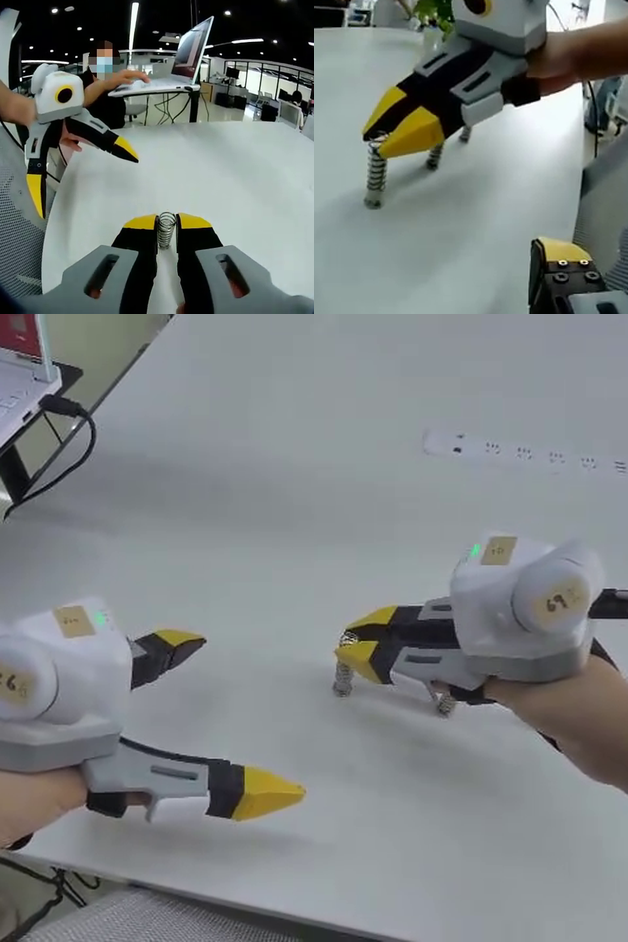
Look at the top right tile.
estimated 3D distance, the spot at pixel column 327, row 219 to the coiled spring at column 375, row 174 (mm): 57
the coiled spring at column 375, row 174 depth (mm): 188
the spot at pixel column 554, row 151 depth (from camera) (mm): 416
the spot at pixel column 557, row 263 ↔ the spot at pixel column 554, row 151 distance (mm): 343
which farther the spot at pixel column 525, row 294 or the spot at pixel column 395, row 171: spot at pixel column 395, row 171
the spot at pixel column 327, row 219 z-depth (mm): 176
